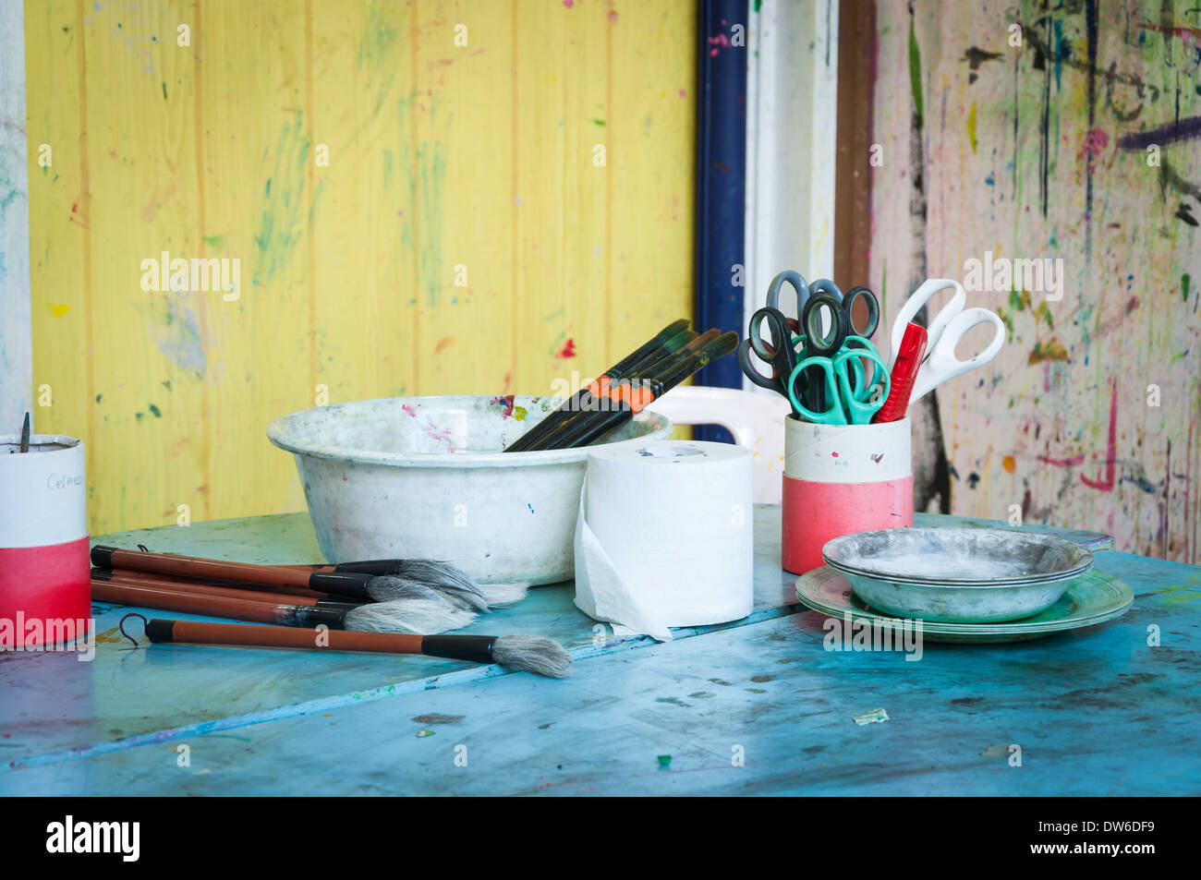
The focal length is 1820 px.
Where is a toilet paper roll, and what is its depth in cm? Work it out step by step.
Position in the image: (667, 536)
Edge pixels: (633, 631), (697, 443)
Span in pixels = sqrt((697 - 633)**2 + (631 - 443)**2) = 199 px
True span ~ 12.3 cm
Depth = focal length * true span / span in pixels = 1820 * 12.3 / 199 = 112.5 cm
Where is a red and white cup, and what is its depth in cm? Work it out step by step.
Position in the image: (842, 484)
Edge pixels: (782, 552), (908, 420)
Span in pixels = sqrt((908 - 782)**2 + (552 - 420)**2) = 182 px
True span ~ 12.4 cm
Depth = focal length * true span / span in pixels = 1820 * 12.4 / 182 = 124.0 cm
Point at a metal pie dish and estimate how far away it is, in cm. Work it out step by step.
Position in the image: (956, 572)
Edge pixels: (824, 560), (1085, 572)
Span in pixels = sqrt((1085 - 824)**2 + (572 - 560)**2) = 261 px
True span ~ 16.3 cm
Depth = focal length * true span / span in pixels = 1820 * 16.3 / 261 = 113.7 cm
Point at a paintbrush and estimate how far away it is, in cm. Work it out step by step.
Position in the image: (388, 644)
Edge pixels: (121, 622), (568, 655)
Span in pixels = sqrt((568 - 121)**2 + (655 - 622)**2) = 448 px
True span ~ 26.2 cm
Depth = focal length * true span / span in pixels = 1820 * 26.2 / 448 = 106.4 cm
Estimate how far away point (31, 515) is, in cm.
107.4
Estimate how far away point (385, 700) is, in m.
1.01
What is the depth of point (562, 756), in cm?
93.9
